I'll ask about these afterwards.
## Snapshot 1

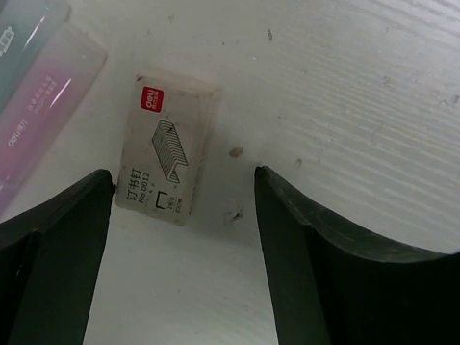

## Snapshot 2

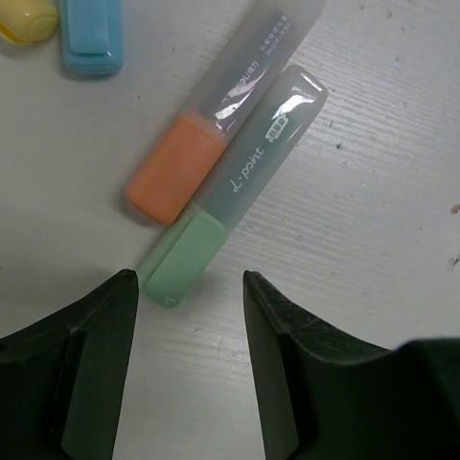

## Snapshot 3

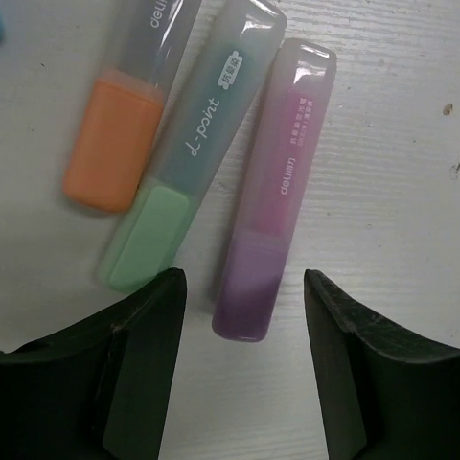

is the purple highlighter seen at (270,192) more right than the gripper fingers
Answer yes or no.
yes
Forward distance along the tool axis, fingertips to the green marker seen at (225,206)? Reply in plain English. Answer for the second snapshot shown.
The green marker seen at (225,206) is 2.8cm ahead.
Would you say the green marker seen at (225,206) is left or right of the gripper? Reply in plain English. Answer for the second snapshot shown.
The green marker seen at (225,206)? right.
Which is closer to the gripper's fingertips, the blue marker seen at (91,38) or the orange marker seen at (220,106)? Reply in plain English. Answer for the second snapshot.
The orange marker.
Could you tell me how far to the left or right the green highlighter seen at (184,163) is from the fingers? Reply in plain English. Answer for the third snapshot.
About 2.1cm left.
